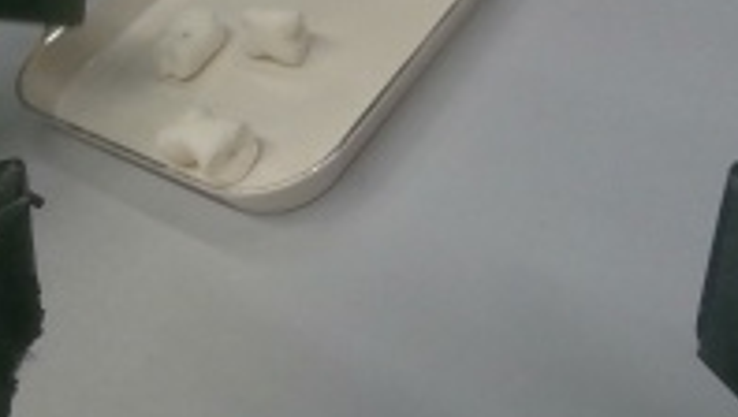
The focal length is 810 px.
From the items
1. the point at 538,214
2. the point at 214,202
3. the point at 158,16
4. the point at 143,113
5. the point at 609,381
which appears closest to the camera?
the point at 609,381

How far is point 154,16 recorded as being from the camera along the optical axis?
0.340 metres

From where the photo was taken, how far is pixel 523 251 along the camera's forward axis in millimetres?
230

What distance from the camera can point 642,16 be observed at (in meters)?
0.280

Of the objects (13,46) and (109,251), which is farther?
(13,46)

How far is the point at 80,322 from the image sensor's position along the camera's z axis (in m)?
0.244

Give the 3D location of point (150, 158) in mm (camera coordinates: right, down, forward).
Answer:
(-71, -16, 258)

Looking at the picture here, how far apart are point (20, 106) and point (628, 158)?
0.234 meters

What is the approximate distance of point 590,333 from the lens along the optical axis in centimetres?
21.1

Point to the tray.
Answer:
[430,9]

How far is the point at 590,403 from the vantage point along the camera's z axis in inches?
7.87

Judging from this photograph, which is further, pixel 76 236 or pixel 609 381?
pixel 76 236

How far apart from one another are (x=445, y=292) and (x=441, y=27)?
9.4cm

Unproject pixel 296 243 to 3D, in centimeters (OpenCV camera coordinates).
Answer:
(-2.3, 1.1, 24.7)

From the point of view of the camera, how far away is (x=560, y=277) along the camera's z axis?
0.223 metres

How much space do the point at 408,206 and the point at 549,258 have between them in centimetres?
4.5

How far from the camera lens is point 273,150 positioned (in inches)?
10.72
